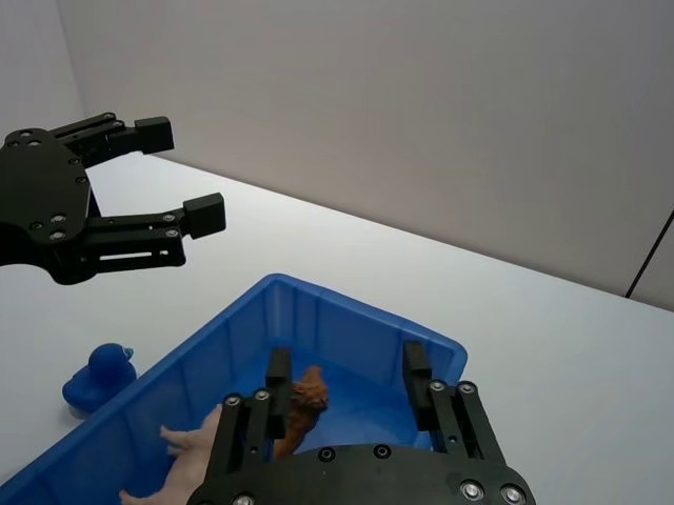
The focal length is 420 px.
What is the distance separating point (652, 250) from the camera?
0.458 m

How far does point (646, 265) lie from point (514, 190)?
16.8 centimetres

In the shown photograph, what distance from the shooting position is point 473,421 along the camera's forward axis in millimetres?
127

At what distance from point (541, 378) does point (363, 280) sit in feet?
0.676

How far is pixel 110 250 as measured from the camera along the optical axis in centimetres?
17.4

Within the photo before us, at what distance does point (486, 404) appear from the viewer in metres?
0.349

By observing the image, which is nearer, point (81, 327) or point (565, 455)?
point (565, 455)

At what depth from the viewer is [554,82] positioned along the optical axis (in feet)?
1.408

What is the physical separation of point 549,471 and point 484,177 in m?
0.327

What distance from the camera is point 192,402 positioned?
0.990ft

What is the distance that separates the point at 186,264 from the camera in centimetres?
48.5

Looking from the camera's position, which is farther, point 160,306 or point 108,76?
point 108,76

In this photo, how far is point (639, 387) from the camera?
0.373m

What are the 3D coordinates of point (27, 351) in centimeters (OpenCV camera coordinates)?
(-27.7, 8.9, 36.9)

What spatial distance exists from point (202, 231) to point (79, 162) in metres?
0.065

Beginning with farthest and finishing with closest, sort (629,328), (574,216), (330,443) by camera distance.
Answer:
1. (574,216)
2. (629,328)
3. (330,443)

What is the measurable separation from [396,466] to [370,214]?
1.707 ft

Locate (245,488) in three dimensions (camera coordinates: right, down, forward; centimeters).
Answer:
(-2.1, 5.6, 9.7)

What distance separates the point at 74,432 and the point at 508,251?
49.4 cm

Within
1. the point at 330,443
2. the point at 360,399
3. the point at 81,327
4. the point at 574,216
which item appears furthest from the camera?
the point at 574,216

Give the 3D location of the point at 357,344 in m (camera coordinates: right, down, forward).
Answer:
(0.018, 0.077, 0.347)

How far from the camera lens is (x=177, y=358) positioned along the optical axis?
27.7 centimetres

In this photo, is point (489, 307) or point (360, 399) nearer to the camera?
point (360, 399)
